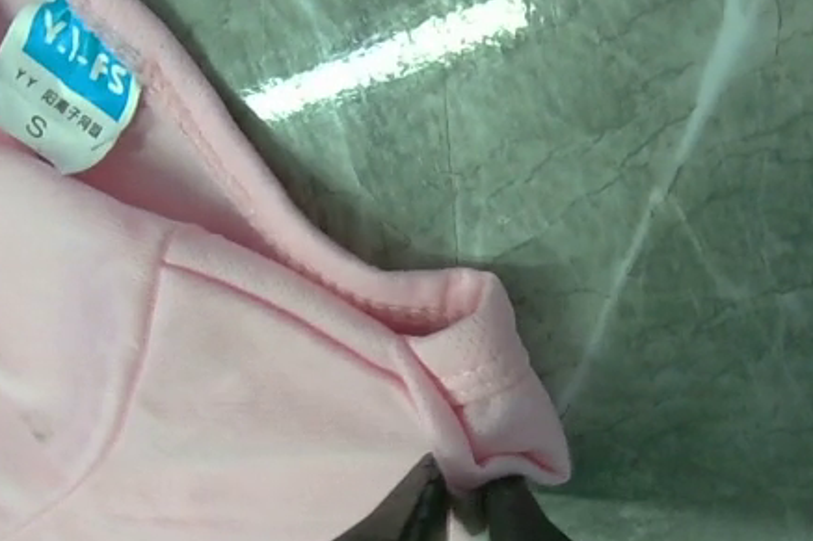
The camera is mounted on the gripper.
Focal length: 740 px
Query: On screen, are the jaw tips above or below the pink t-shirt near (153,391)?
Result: The jaw tips appear below the pink t-shirt near (153,391) in the camera image.
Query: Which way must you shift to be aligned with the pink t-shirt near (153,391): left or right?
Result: Easy: left.
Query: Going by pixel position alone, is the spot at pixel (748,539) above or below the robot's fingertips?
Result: In the picture, the spot at pixel (748,539) is below the robot's fingertips.
